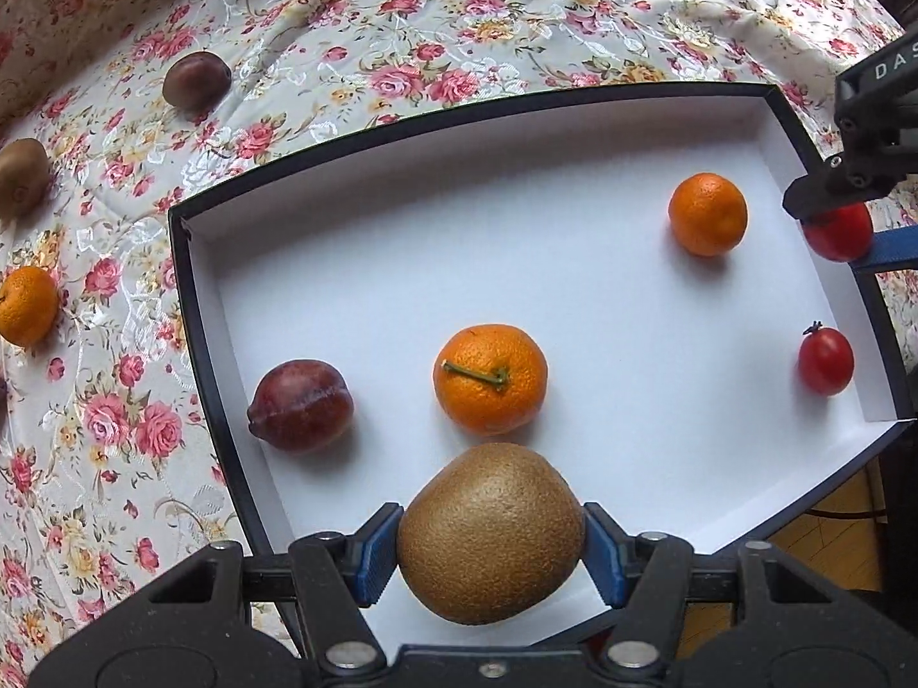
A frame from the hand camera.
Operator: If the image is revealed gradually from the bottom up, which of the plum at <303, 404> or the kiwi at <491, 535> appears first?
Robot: the kiwi
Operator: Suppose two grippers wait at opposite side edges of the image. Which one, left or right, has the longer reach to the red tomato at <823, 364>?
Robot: left
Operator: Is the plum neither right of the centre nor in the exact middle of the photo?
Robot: yes
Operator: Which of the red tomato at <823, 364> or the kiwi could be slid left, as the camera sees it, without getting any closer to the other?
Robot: the kiwi
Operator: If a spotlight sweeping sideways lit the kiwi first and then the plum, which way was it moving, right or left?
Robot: left
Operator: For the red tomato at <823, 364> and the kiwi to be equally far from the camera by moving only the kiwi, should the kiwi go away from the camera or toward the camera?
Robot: away from the camera
